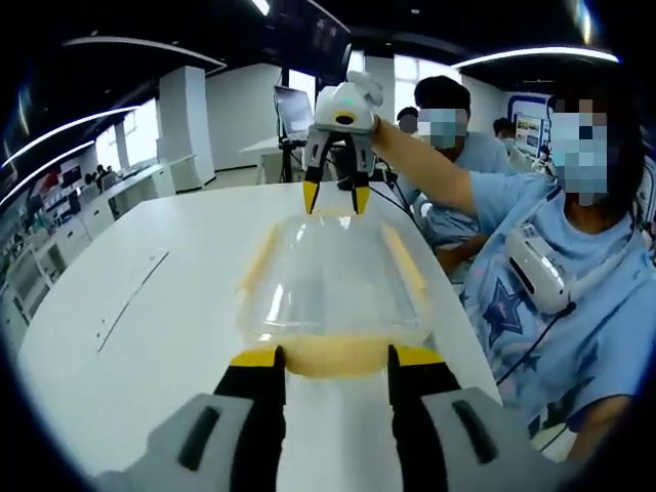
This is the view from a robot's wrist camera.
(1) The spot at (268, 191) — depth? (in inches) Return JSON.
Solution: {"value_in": 27.2}
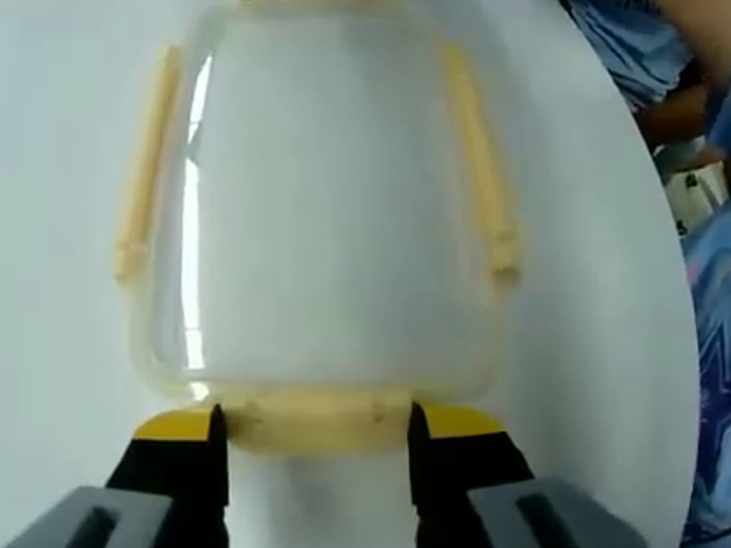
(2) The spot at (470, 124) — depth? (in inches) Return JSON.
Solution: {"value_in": 6.2}
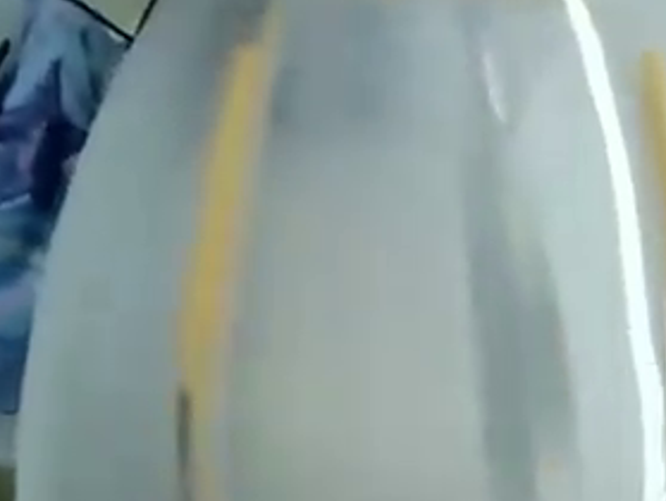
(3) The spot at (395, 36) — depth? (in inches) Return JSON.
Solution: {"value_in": 11.8}
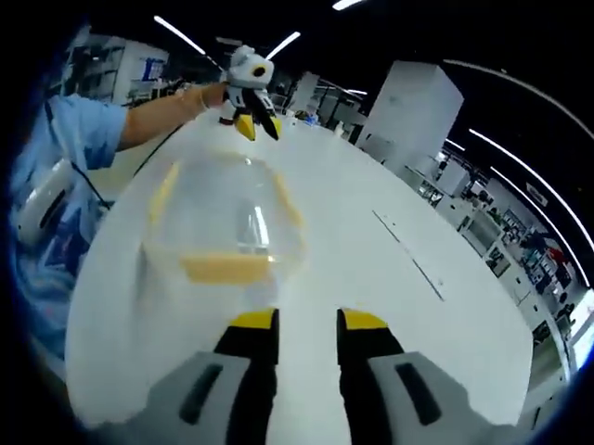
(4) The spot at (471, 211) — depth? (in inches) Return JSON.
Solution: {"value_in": 66.4}
